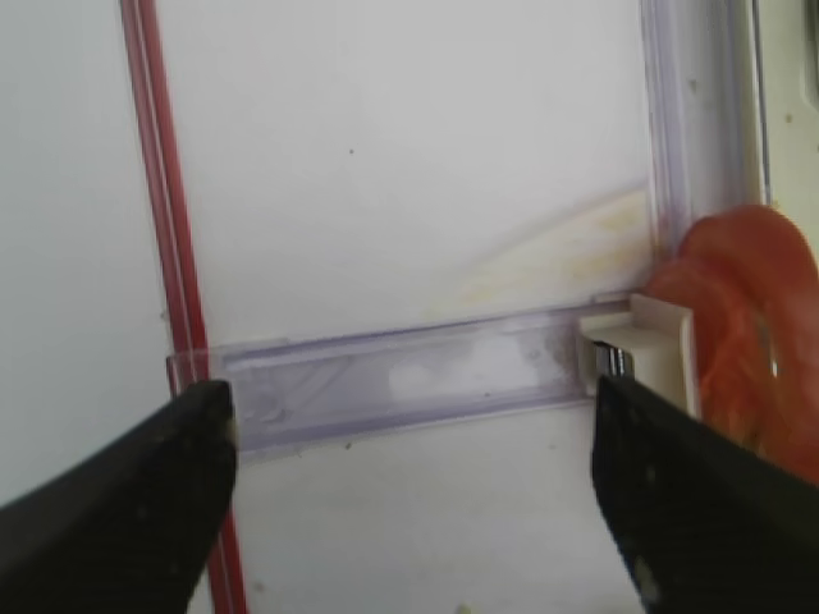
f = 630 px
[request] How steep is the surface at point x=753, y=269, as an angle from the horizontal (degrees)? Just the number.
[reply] 59
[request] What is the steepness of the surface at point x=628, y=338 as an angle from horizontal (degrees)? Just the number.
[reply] 88
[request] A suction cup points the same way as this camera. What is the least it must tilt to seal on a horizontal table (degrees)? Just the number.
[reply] 9
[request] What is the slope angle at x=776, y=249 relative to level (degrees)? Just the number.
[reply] 46
